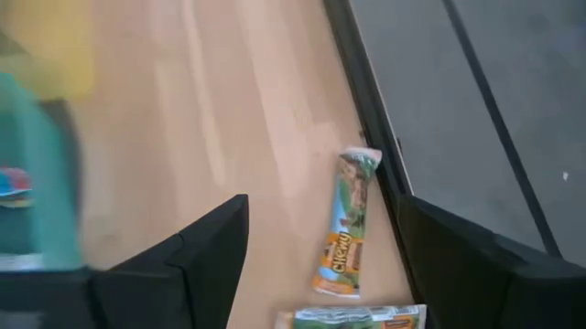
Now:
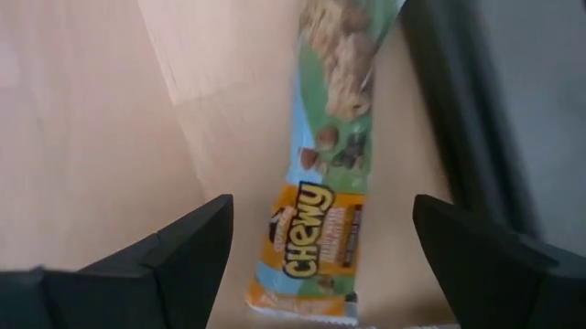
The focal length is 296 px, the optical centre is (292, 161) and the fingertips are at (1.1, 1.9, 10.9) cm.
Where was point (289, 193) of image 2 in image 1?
[334, 236]
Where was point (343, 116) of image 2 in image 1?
[356, 208]
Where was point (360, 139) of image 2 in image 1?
[363, 217]
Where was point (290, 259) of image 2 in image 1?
[335, 263]
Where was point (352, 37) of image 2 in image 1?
[359, 180]
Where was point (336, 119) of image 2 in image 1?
[354, 209]
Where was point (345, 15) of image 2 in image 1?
[356, 171]
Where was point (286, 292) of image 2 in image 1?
[331, 279]
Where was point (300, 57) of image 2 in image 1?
[339, 184]
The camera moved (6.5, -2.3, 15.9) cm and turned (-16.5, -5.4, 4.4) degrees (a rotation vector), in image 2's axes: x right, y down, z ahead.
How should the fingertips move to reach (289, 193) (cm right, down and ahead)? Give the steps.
In image 1: (334, 236)
Lens distortion: small
With the camera's turn undone = (334, 236) rotated by (16.5, 5.4, -4.4) degrees = (364, 145)
Disparity in x = 364 - 289 = 75 px
Pixels from centre = 364 - 292 = 72 px
Depth = (focal length * move right - pixels from centre * move ahead) / disparity = (296 * 6.5 - 72 * 15.9) / 75 = (1924 - 1144.8) / 75 = 779.2 / 75 = 10.4 cm
Right of the camera = (x - centre x) * depth / focal length = (289 - 292) * 10.4 / 296 = -0.1 cm
Down from the camera = (y - centre y) * depth / focal length = (193 - 161) * 10.4 / 296 = 1.1 cm
From the fingertips = (right, down, depth) - fingertips = (-0.1, 1.1, 10.4) - (1.1, 1.9, 10.9) = (-1.2, -0.8, -0.5) cm
Between the fingers? yes
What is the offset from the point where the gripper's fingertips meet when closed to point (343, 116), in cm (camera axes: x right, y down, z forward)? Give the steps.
In image 1: (356, 208)
Lens distortion: small
With the camera's turn undone = (356, 208) rotated by (16.5, 5.4, -4.4) degrees = (386, 116)
Disparity in x = 386 - 343 = 43 px
Pixels from centre = 386 - 292 = 94 px
Depth = (focal length * move right - pixels from centre * move ahead) / disparity = (296 * 6.5 - 94 * 15.9) / 43 = (1924 - 1494.6) / 43 = 429.4 / 43 = 10.0 cm
Right of the camera = (x - centre x) * depth / focal length = (343 - 292) * 10.0 / 296 = 1.7 cm
Down from the camera = (y - centre y) * depth / focal length = (116 - 161) * 10.0 / 296 = -1.5 cm
From the fingertips = (right, down, depth) - fingertips = (1.7, -1.5, 10.0) - (1.1, 1.9, 10.9) = (0.6, -3.4, -0.9) cm
Between the fingers? no
